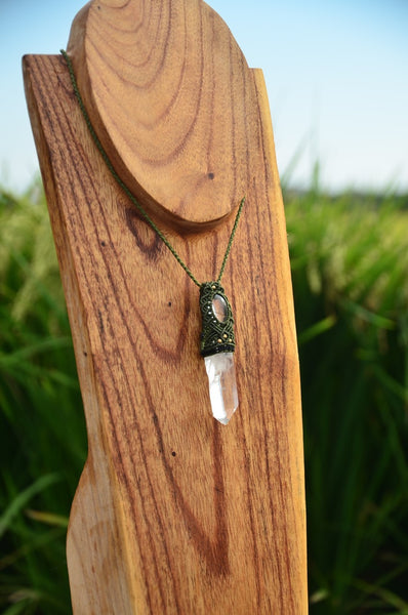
Measured in 3D, the distance from the dark green necklace cord at <128, 191> to the pendant bail at <215, 320> is 3 inches.
The dark green necklace cord at <128, 191> lies at roughly 14 inches from the camera.
The distance from the camera to the pendant bail is 14 inches.
Going straight from the necklace at <208, 295> to the spot at pixel <108, 41> covers 5 inches.
From where the picture was taken, the clear quartz point at <221, 385> is about 14 inches away.
Between the spot at pixel <240, 170> and the clear quartz point at <221, 385>, the distance is 4 inches.
The camera is separated from the necklace by 14 inches.
